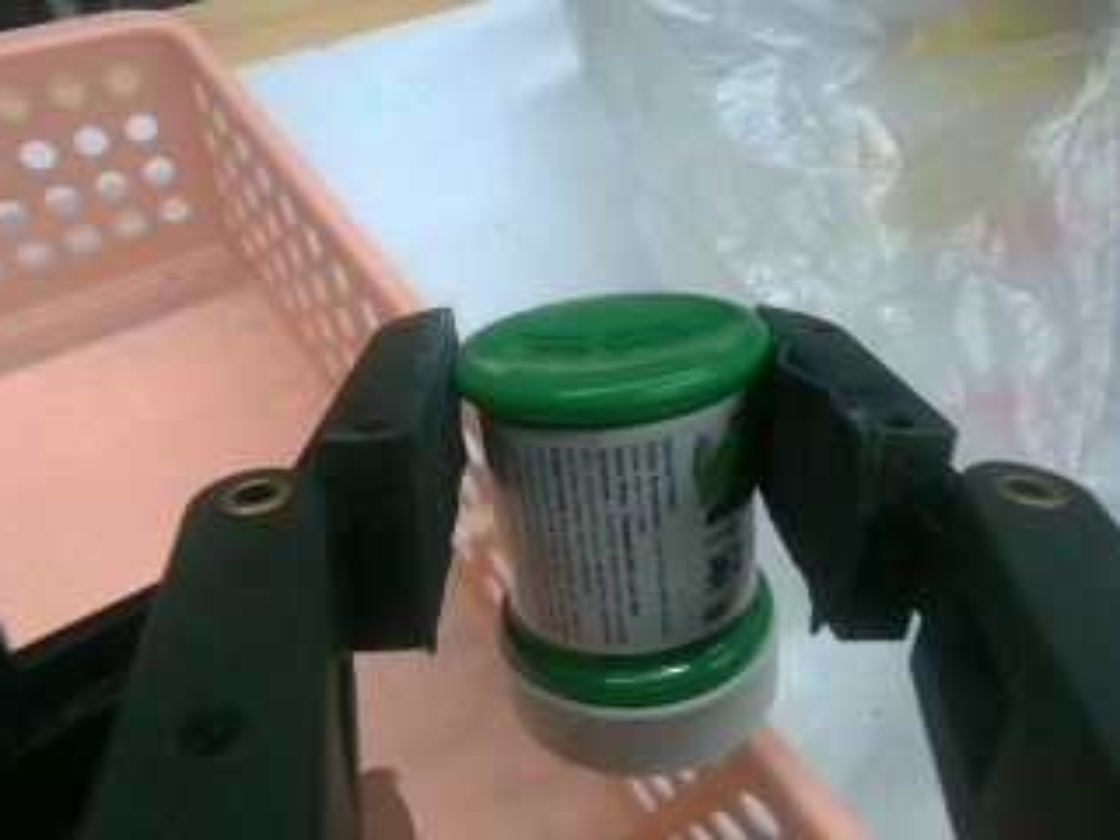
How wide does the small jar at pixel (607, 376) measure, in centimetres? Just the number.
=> 3.0
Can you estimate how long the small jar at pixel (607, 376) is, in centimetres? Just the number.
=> 6.0
